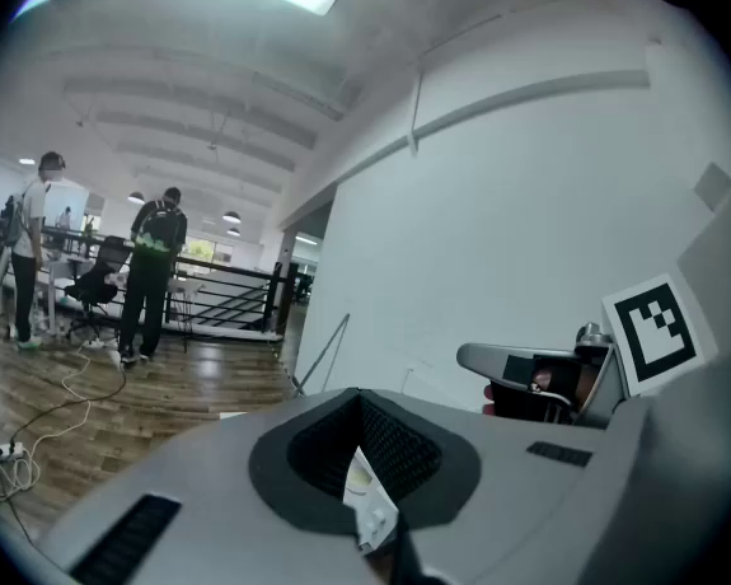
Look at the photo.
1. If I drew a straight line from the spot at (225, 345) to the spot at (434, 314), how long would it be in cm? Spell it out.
Two hundred fifty-eight centimetres
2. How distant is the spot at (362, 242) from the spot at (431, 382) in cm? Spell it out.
Ninety-two centimetres
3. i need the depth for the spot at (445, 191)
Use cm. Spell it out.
Eighty centimetres
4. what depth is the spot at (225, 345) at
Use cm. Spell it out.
Two hundred twelve centimetres
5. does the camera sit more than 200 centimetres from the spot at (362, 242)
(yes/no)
No
